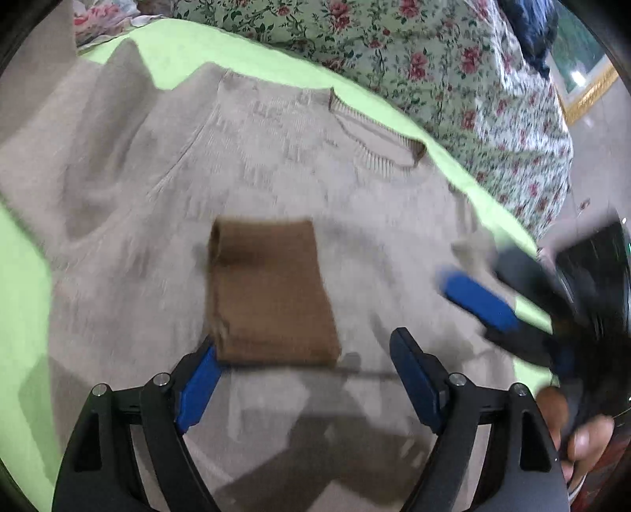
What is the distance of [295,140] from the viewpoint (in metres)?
0.191

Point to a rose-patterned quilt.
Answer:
(434,51)

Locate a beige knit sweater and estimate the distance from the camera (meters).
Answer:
(157,189), 0.120 meters

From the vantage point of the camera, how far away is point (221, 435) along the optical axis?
0.094 meters

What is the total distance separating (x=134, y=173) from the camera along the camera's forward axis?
0.114 metres

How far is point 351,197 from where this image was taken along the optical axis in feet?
0.670

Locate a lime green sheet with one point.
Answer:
[205,51]

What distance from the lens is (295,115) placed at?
0.657ft

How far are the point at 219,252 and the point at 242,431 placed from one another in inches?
3.78

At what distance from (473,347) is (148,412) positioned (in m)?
0.295

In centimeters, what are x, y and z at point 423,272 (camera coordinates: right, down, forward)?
(10.4, 1.0, 21.5)

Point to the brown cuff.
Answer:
(268, 292)

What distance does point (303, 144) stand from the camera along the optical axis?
19.5 centimetres

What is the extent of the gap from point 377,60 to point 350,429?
44.8cm

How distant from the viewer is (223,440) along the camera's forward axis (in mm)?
93

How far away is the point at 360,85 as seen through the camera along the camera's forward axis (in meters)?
0.309

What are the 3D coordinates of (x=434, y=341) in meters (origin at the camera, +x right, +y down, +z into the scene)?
(0.111, 0.073, 0.195)

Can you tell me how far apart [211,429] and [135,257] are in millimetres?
98

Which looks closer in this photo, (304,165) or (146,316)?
(146,316)

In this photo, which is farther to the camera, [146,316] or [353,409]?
[353,409]

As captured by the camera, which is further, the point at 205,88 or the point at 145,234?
the point at 205,88
